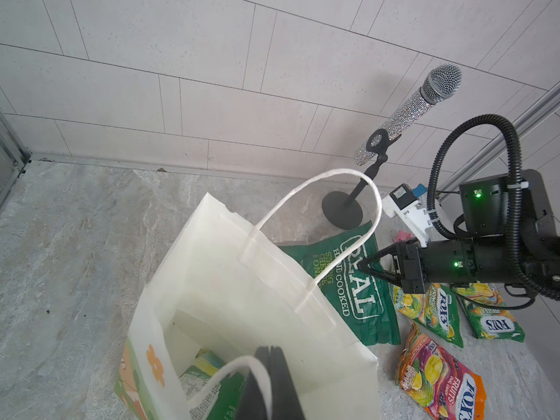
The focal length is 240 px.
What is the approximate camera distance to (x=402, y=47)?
1.589 ft

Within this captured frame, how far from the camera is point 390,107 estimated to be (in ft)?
1.903

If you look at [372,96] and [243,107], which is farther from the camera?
[372,96]

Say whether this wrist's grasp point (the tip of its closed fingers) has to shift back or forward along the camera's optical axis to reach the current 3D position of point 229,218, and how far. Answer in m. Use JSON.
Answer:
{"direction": "forward", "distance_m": 0.091}

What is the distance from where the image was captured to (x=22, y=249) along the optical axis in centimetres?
37.3

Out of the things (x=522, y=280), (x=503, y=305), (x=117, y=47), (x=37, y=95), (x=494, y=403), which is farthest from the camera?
(x=503, y=305)

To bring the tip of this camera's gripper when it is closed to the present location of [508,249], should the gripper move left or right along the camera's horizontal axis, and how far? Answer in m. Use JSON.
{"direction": "right", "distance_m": 0.281}

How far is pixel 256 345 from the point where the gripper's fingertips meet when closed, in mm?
147

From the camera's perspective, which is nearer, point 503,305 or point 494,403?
point 494,403

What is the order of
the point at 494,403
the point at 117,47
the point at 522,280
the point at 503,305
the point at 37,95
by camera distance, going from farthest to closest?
the point at 503,305 → the point at 494,403 → the point at 37,95 → the point at 117,47 → the point at 522,280

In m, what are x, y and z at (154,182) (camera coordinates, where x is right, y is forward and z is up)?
(-0.290, 0.529, 0.058)

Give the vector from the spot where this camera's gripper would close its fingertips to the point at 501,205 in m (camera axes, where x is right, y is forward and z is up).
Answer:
(0.276, 0.212, 0.060)

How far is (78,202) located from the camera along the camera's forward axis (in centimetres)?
45.0

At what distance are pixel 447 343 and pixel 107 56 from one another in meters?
0.853

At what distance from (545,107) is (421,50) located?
39.3 cm

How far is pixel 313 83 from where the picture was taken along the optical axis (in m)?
0.505

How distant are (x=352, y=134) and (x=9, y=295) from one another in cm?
73.2

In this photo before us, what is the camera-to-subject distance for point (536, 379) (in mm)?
530

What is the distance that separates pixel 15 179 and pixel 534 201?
2.741ft

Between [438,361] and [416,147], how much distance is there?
0.505 meters

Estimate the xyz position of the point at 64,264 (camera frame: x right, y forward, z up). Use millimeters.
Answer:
(-373, 379, -87)

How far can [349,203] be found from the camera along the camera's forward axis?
0.635m

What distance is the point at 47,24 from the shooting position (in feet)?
1.183

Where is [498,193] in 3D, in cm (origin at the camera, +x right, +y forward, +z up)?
(26.6, 30.5, 1.8)

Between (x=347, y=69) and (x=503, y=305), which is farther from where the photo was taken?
(x=503, y=305)

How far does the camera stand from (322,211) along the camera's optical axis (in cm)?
63.0

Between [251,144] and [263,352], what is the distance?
545 millimetres
